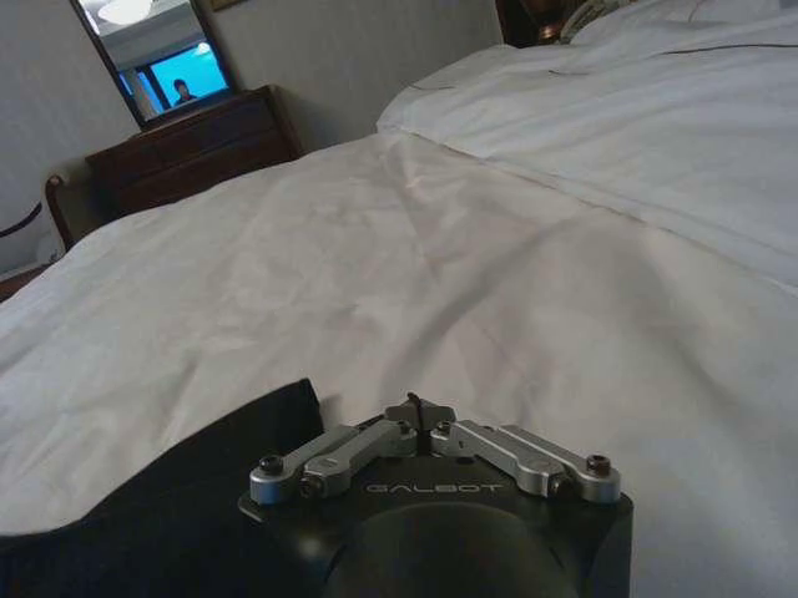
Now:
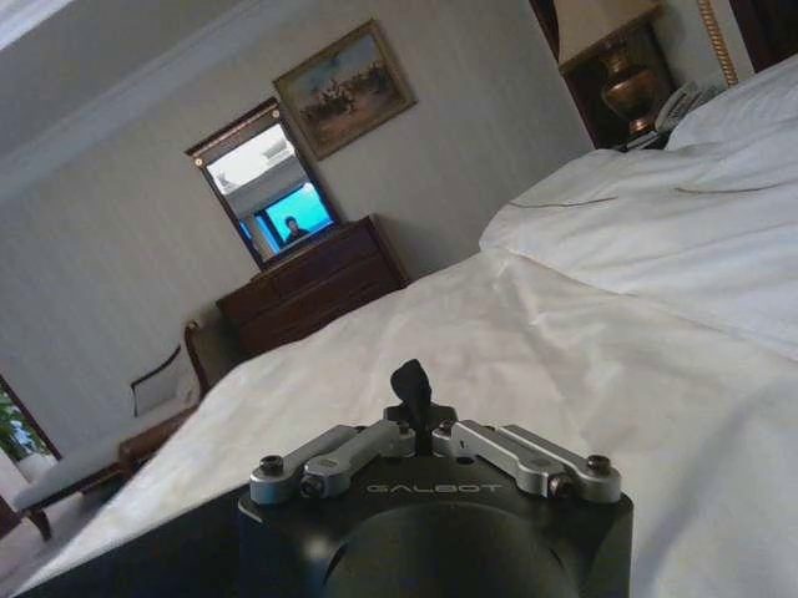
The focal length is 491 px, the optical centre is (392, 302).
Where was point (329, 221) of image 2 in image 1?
[225, 88]
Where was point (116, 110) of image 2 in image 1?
out of view
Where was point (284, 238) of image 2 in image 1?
[172, 102]
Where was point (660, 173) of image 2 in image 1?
[541, 60]
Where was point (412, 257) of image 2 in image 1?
[310, 135]
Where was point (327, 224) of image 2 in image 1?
[221, 91]
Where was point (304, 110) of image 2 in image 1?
out of view
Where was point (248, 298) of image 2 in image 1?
[125, 159]
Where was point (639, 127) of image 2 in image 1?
[546, 35]
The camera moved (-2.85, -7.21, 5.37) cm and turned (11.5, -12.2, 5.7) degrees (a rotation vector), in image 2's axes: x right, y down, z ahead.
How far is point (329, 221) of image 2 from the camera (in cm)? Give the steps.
Match in image 1: (225, 88)
Lens distortion: small
Corrected for the turn = (225, 88) rotated by (-11.5, 12.2, -5.7) degrees = (328, 215)
Disparity in y = 215 − 221 = -6 px, too small to triangulate
Estimated depth ≈ 350.9 cm
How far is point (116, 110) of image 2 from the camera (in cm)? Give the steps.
Match in image 1: out of view, so can't triangulate
Estimated depth ≈ 340.7 cm
